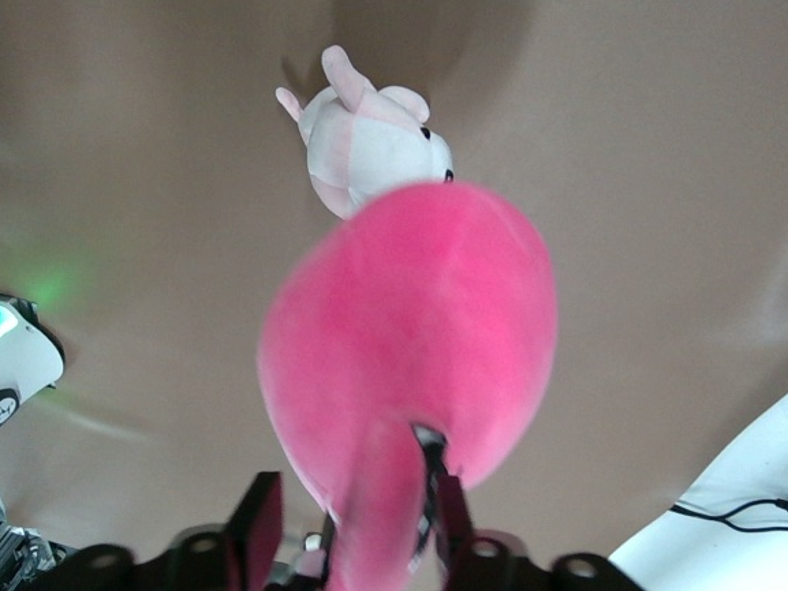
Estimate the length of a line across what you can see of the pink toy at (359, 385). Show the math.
Real size ≈ 9.1 cm
Edges: (266, 317), (485, 478)
Size in pixels = √((485 − 266)² + (478 − 317)²) = 272 px
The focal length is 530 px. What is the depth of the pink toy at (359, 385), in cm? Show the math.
Distance from the camera = focal length × real size / size in pixels = 530 × 9.1 / 272 = 17.7 cm
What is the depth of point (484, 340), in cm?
16.9
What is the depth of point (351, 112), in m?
0.369
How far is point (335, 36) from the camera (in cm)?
45.5
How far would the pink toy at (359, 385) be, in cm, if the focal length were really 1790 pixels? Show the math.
Distance from the camera = focal length × real size / size in pixels = 1790 × 9.1 / 272 = 59.9 cm
